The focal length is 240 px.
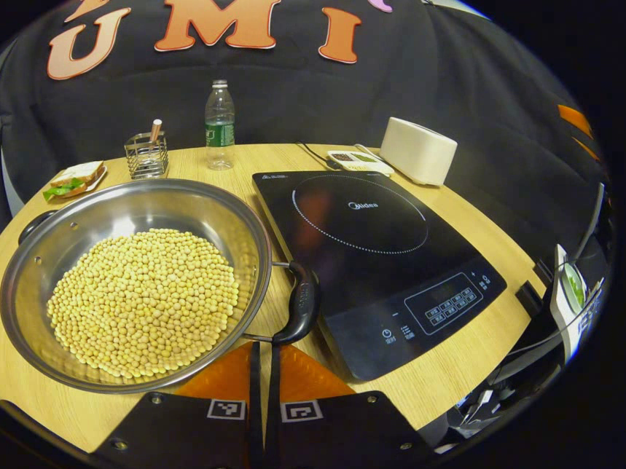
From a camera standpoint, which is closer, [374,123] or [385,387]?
[385,387]

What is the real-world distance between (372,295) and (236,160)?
0.503 m

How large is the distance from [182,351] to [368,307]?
0.505 feet

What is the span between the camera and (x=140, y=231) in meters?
0.238

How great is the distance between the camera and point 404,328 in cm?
16.7

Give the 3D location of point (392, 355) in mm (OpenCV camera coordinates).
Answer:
(65, 100, 146)

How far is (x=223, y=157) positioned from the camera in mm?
459

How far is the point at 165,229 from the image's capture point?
0.250 metres

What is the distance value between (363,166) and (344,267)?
441 millimetres

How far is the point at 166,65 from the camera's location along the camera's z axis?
0.411 m

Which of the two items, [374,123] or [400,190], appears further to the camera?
[374,123]

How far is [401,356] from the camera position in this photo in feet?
0.477

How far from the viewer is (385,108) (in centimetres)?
82.2

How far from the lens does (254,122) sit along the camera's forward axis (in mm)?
685

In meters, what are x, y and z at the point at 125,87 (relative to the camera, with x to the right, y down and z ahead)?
(-0.535, -0.529, 0.396)

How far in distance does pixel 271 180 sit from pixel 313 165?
0.252 metres

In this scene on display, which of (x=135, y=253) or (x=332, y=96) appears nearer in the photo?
(x=135, y=253)
